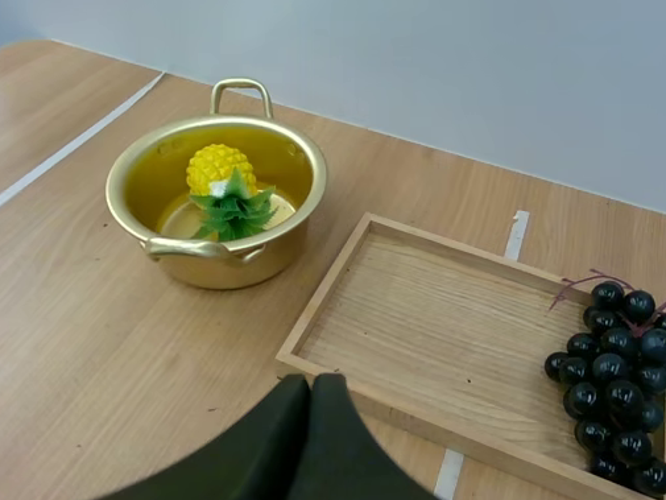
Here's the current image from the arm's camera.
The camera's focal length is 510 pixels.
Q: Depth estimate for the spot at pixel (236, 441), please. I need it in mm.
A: 81
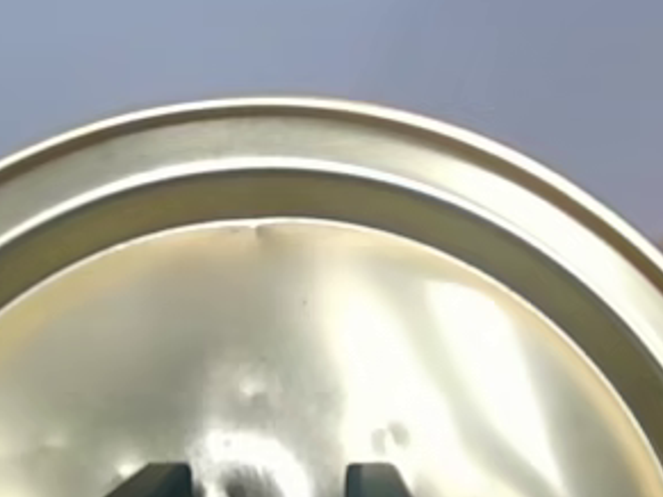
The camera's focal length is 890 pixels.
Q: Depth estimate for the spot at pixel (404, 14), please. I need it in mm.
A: 324
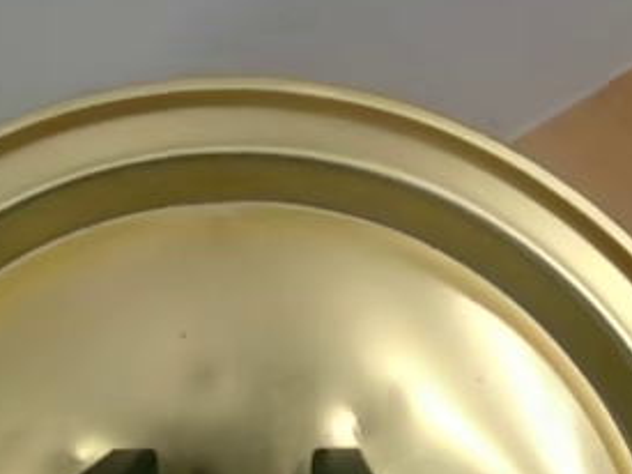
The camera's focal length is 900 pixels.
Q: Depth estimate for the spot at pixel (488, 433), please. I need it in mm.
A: 142
